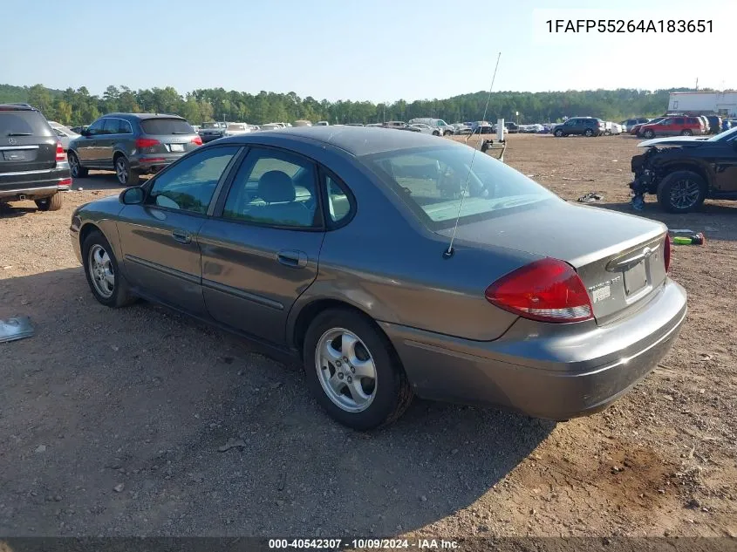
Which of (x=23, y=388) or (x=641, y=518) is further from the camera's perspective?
(x=23, y=388)

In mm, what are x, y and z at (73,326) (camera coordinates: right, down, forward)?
(-2438, 418, 4926)

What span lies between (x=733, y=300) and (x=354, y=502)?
446cm

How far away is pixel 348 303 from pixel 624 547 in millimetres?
1674

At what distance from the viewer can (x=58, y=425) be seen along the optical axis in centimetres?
346

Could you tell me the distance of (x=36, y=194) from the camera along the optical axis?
32.3 feet

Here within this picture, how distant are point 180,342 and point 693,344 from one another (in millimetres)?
3919

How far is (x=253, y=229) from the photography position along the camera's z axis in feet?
12.1

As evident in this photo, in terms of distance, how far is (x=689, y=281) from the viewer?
614cm

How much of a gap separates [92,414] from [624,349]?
300 centimetres

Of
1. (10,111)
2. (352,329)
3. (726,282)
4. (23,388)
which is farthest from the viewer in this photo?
(10,111)

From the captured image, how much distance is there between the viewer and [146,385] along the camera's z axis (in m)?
3.94

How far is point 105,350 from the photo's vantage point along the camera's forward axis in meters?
4.45

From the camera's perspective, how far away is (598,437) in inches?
131

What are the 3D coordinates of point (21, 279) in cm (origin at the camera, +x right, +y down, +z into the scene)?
(-369, 4, 632)

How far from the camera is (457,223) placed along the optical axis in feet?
10.00

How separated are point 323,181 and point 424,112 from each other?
72.0m

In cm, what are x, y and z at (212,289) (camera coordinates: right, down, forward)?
(-105, 9, 399)

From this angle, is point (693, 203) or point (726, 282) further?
point (693, 203)

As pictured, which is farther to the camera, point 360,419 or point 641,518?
point 360,419

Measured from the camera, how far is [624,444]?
10.6 ft

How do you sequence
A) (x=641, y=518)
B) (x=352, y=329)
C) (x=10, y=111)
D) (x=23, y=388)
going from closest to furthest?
(x=641, y=518), (x=352, y=329), (x=23, y=388), (x=10, y=111)

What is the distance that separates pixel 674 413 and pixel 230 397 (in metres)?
2.69
